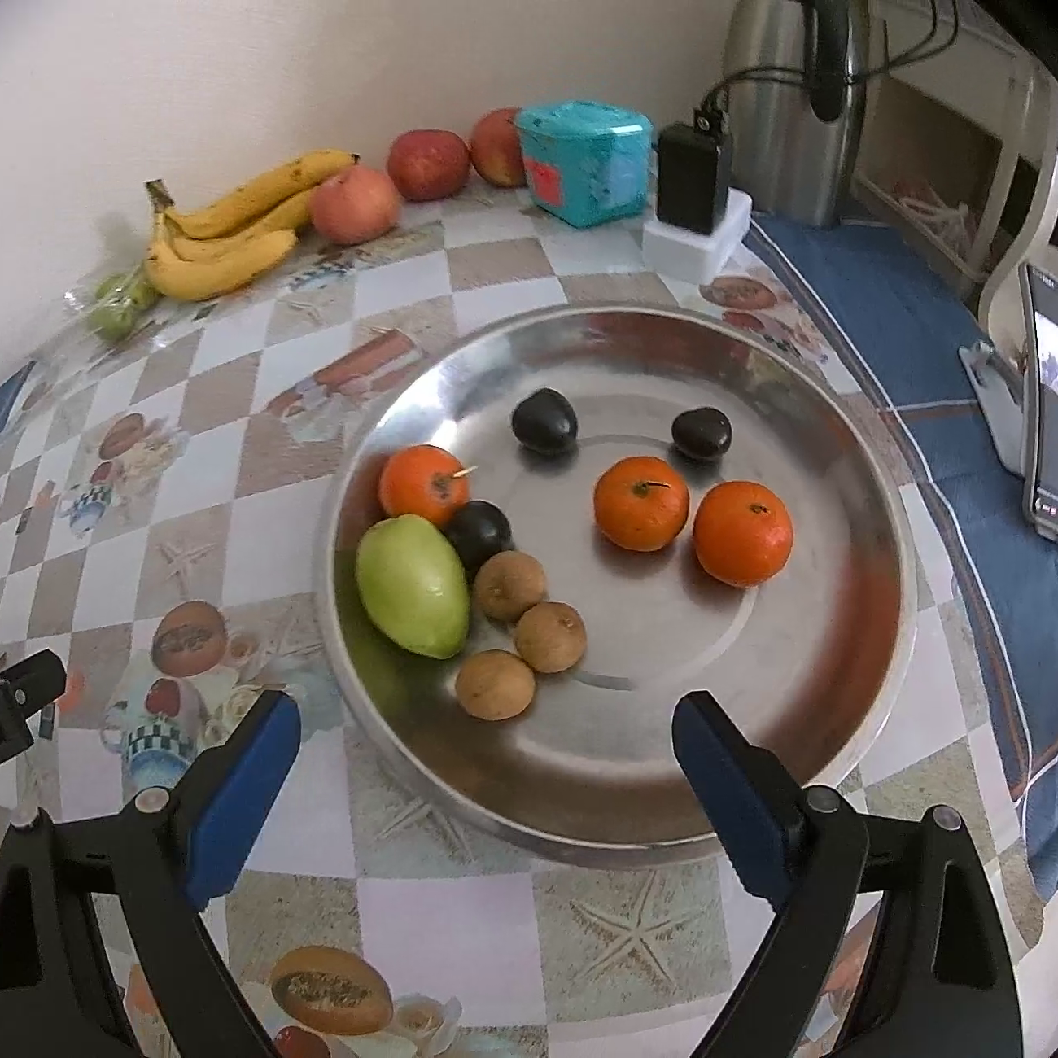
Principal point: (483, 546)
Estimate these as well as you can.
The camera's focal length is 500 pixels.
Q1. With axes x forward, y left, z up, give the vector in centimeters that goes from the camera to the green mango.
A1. (16.5, 2.3, -0.9)

